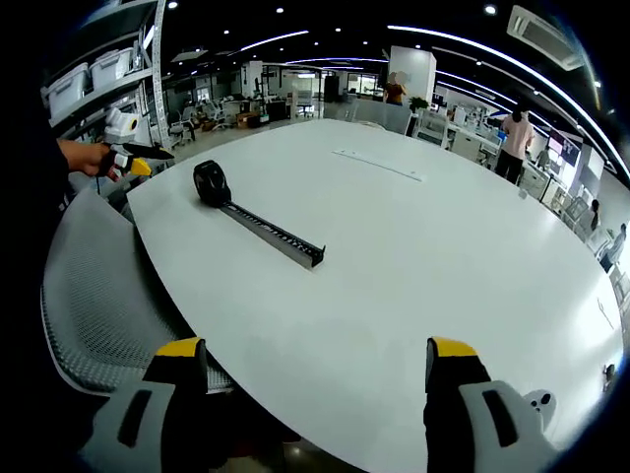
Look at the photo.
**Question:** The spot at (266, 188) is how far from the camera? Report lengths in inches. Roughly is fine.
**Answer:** 17 in

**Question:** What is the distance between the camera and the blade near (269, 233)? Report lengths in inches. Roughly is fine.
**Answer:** 12 in

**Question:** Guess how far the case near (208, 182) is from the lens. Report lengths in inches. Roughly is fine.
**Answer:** 14 in

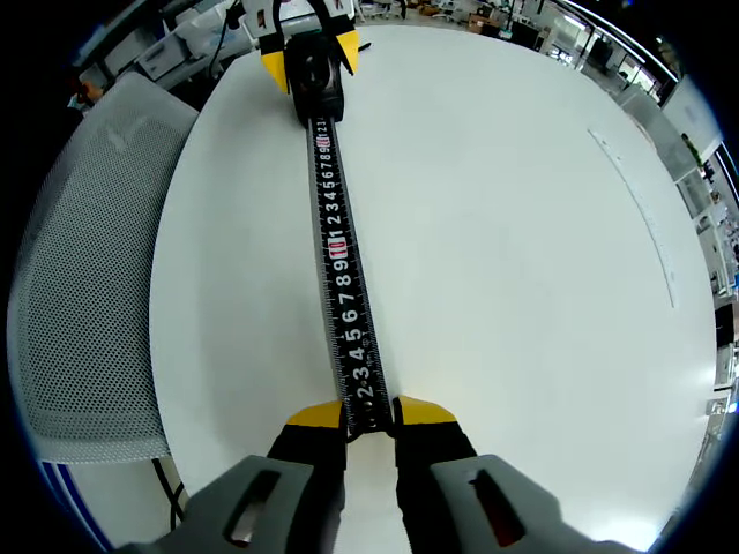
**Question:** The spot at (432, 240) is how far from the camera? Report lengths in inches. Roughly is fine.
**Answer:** 6 in

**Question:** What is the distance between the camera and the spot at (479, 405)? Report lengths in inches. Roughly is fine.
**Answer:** 5 in

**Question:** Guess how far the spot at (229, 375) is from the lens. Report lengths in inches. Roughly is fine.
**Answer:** 5 in

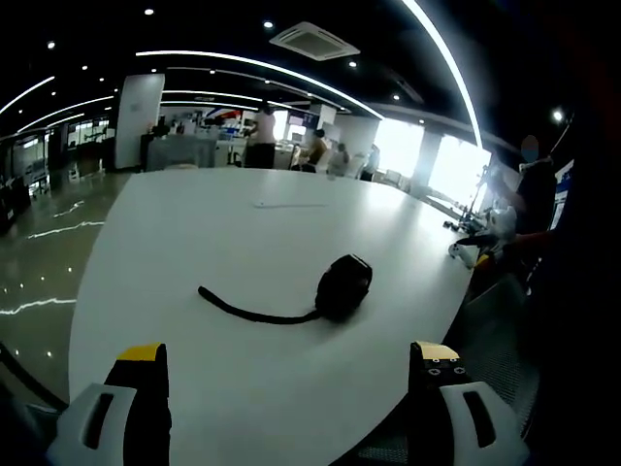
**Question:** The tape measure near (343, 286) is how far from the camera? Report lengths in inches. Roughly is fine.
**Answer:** 11 in

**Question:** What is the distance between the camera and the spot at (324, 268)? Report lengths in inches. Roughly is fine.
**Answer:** 16 in

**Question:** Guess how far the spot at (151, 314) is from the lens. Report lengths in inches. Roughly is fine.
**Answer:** 8 in

